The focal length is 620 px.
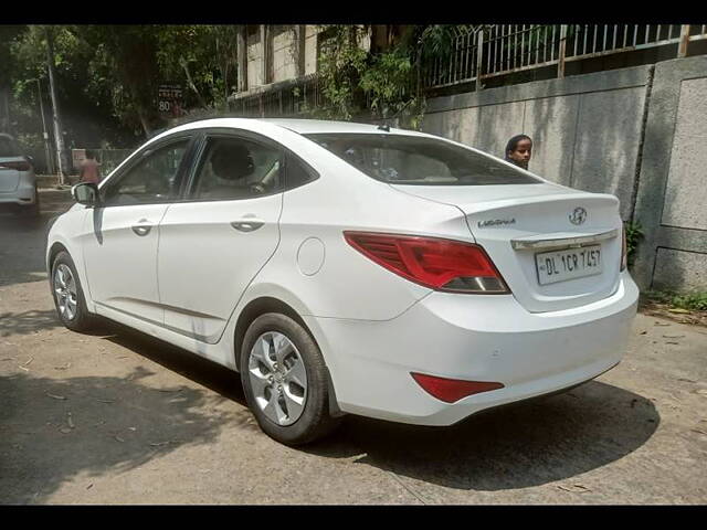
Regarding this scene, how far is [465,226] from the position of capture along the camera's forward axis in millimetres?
2465

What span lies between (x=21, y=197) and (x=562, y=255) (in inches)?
435

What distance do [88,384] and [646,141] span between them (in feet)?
17.7

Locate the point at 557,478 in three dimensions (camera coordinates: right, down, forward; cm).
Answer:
(92, 97, 280)

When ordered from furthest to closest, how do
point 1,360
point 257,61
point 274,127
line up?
point 257,61 > point 1,360 > point 274,127

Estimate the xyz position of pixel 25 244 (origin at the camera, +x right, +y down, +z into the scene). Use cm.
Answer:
(-507, -32, 956)

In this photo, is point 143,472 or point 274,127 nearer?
point 143,472

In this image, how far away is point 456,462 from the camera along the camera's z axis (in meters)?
2.94

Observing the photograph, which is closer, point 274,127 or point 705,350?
point 274,127

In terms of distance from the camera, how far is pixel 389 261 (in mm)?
2508

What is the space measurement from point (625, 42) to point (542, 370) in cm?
506

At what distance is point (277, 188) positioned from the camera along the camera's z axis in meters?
3.11

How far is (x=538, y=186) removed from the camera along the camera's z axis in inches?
124

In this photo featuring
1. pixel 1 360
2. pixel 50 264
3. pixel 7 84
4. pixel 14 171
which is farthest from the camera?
pixel 7 84

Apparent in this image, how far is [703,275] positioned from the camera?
566cm

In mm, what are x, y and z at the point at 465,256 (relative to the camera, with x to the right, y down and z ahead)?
(445, -33, 2449)

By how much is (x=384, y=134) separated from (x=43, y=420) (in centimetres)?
249

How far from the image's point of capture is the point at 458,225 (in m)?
2.46

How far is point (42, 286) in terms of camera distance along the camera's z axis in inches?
262

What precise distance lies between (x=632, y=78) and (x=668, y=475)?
175 inches

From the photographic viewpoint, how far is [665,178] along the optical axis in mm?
5914

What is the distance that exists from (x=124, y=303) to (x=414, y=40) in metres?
6.61
